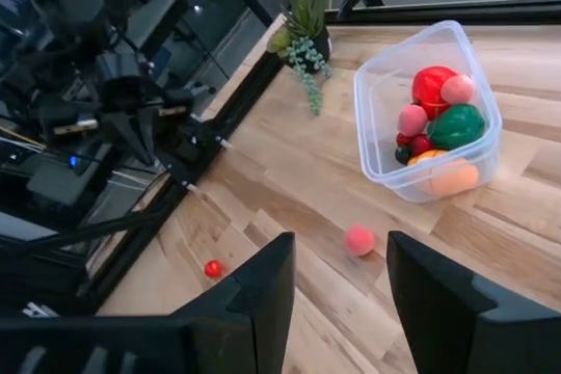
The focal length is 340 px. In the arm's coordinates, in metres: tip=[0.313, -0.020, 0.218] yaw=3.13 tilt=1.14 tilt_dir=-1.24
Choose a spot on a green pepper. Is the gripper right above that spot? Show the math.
Green pepper: pixel (456, 130)
Where the gripper would land: (510, 362)
Gap right in the picture ≈ 0.027 m (measured in the arm's xy plane; from this camera angle, the point appears left of the landing spot)
Gap up in the picture ≈ 0.195 m
Picture right, in the arm's axes = (cos(yaw), sin(yaw)) = (cos(3.13), sin(3.13)) = (-1.000, 0.012)
Picture up, in the arm's axes = (-sin(yaw), cos(yaw)) = (-0.012, -1.000)
Move = gap right * picture right + gap up * picture up = 0.027 * (-1.000, 0.012) + 0.195 * (-0.012, -1.000) = (-0.029, -0.195) m
New position = tip + move = (0.313, -0.020) + (-0.029, -0.195) = (0.284, -0.215) m
Length of the move = sqrt((-0.029)^2 + (-0.195)^2) = 0.197 m
Lined up (within 0.02 m)? 0.197 >= 0.02, so no
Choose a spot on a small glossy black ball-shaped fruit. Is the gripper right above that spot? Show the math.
Small glossy black ball-shaped fruit: pixel (403, 151)
Where the gripper would land: (510, 362)
Gap right in the picture ≈ -0.032 m
Gap up in the picture ≈ 0.214 m
Picture right, in the arm's axes = (cos(yaw), sin(yaw)) = (cos(3.13), sin(3.13)) = (-1.000, 0.012)
Picture up, in the arm's axes = (-sin(yaw), cos(yaw)) = (-0.012, -1.000)
Move = gap right * picture right + gap up * picture up = -0.032 * (-1.000, 0.012) + 0.214 * (-0.012, -1.000) = (0.029, -0.214) m
New position = tip + move = (0.313, -0.020) + (0.029, -0.214) = (0.342, -0.234) m
Length of the move = sqrt(0.029^2 + (-0.214)^2) = 0.216 m
Lined up (within 0.02 m)? 0.216 >= 0.02, so no
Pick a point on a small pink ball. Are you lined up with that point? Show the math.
Small pink ball: pixel (412, 123)
Where the gripper would land: (510, 362)
Gap right in the picture ≈ -0.011 m
Gap up in the picture ≈ 0.229 m
Picture right, in the arm's axes = (cos(yaw), sin(yaw)) = (cos(3.13), sin(3.13)) = (-1.000, 0.012)
Picture up, in the arm's axes = (-sin(yaw), cos(yaw)) = (-0.012, -1.000)
Move = gap right * picture right + gap up * picture up = -0.011 * (-1.000, 0.012) + 0.229 * (-0.012, -1.000) = (0.008, -0.229) m
New position = tip + move = (0.313, -0.020) + (0.008, -0.229) = (0.321, -0.249) m
Length of the move = sqrt(0.008^2 + (-0.229)^2) = 0.229 m
Lined up (within 0.02 m)? 0.229 >= 0.02, so no
